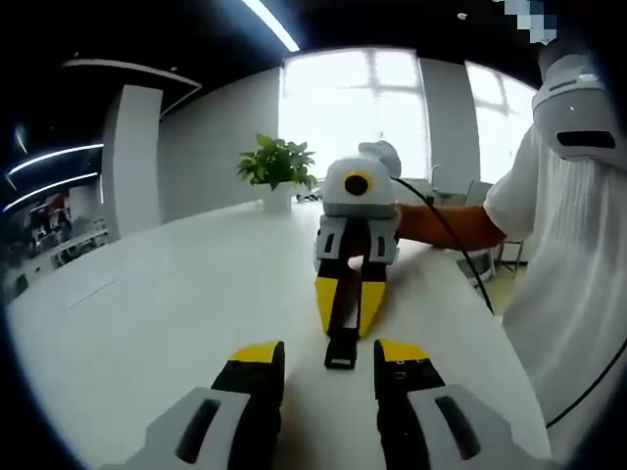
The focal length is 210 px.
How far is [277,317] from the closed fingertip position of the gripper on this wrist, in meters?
0.078

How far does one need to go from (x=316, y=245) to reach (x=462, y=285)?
0.636ft

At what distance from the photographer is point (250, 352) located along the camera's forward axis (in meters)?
0.089

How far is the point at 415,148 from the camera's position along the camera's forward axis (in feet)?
6.268

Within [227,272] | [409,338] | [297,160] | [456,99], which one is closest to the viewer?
[409,338]

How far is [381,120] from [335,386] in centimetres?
241.0

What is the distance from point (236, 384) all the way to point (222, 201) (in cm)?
284.5

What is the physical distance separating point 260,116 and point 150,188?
1.646 m

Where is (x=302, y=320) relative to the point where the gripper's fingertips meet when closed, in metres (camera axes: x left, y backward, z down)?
(0.016, -0.059, 0.019)

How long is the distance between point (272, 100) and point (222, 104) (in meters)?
0.776

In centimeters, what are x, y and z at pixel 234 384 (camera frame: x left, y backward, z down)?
(3.4, -6.2, 5.4)

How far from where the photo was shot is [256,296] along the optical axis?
0.226 m

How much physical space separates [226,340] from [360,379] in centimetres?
11.5

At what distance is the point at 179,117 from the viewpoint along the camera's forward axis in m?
2.235

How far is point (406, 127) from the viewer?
186.8 centimetres

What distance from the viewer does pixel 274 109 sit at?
6.689 ft

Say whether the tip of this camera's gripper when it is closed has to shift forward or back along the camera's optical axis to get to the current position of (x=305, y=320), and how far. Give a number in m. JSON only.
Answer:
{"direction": "forward", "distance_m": 0.059}

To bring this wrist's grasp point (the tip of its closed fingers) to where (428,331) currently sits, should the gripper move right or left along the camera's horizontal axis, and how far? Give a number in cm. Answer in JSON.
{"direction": "right", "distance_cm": 9.6}

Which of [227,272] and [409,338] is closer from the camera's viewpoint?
[409,338]

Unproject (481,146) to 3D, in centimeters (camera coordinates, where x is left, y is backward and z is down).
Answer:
(-181.6, -163.2, -113.3)

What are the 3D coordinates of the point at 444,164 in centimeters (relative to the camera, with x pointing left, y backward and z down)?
(-128.8, -179.3, -85.2)

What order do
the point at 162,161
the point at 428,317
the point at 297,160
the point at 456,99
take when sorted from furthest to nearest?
the point at 162,161 > the point at 456,99 > the point at 297,160 > the point at 428,317

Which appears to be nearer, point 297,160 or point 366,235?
point 366,235

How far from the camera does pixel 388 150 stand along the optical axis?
0.673 ft

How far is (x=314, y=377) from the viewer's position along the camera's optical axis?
12.1cm

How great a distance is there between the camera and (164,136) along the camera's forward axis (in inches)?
93.86
